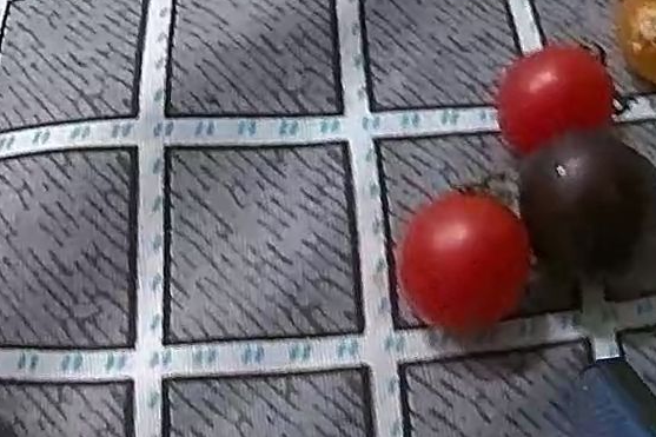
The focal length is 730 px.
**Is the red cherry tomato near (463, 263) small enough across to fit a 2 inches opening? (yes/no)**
yes

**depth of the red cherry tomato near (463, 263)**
105 millimeters

